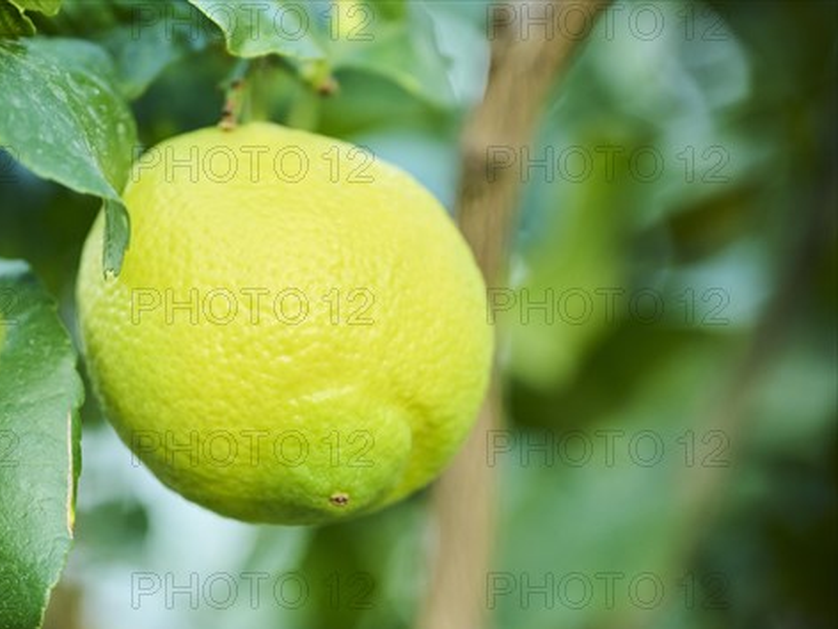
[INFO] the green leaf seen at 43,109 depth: 35 centimeters
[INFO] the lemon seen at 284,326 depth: 37 centimeters
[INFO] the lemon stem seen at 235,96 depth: 40 centimeters
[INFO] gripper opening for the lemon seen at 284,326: 8 centimeters
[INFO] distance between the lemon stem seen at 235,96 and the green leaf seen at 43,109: 6 centimeters
